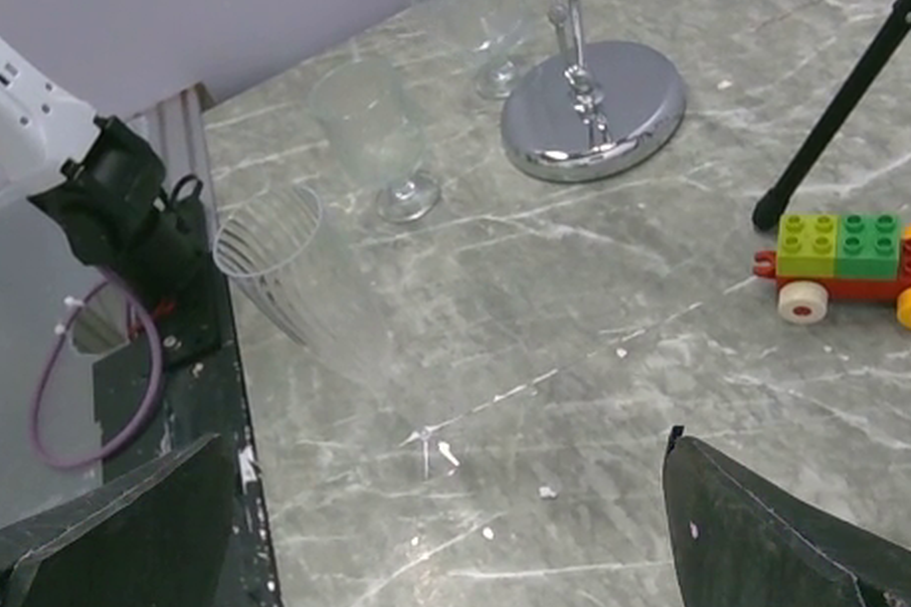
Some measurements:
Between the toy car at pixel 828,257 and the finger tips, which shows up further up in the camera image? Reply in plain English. In the camera image, the toy car at pixel 828,257 appears further up.
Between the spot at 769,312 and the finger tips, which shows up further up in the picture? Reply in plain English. The spot at 769,312 is further up in the picture.
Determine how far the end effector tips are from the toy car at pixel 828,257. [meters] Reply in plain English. The toy car at pixel 828,257 lies roughly 0.363 metres from the fingertips.
